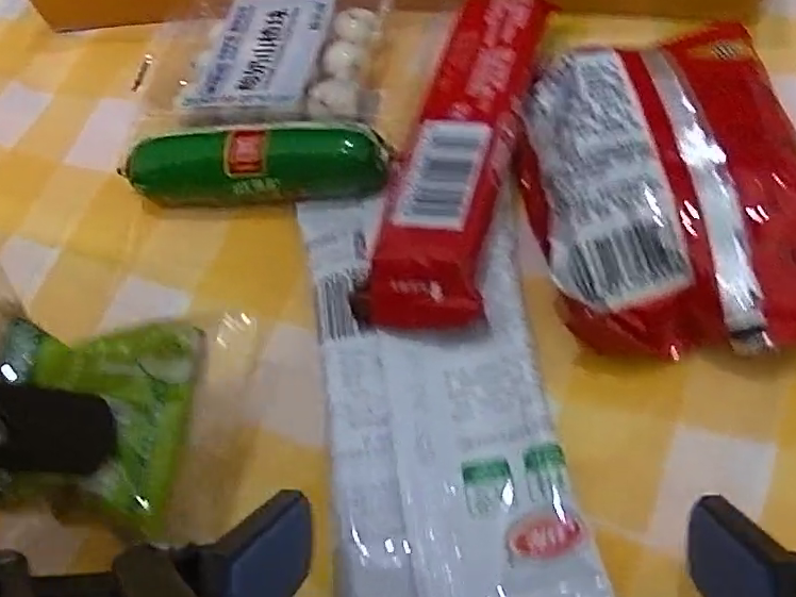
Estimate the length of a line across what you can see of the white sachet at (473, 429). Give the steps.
Real span ≈ 5.5 cm
Edges: (328, 442), (554, 423)
Span in pixels = √((554 − 328)² + (442 − 423)²) = 227 px
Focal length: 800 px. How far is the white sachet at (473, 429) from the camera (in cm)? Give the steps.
Depth = focal length × real span / span in pixels = 800 × 5.5 / 227 = 19.4 cm
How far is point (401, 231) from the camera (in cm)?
19.7
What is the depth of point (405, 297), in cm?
19.5
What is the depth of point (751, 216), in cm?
19.2
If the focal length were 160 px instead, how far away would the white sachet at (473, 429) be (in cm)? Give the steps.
Depth = focal length × real span / span in pixels = 160 × 5.5 / 227 = 3.9 cm
